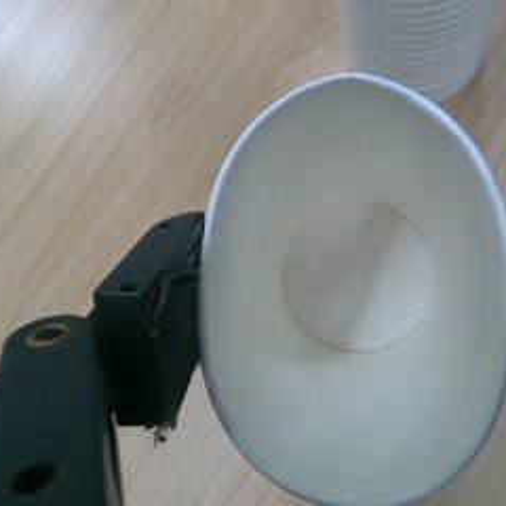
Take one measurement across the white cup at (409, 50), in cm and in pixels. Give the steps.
Physical size ~ 6.5 cm
Opposite edges: (351, 50), (483, 50)
Apparent size = 483 - 351 = 132 px
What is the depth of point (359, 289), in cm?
13.5
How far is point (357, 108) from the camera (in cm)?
9.8
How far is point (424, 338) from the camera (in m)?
0.121
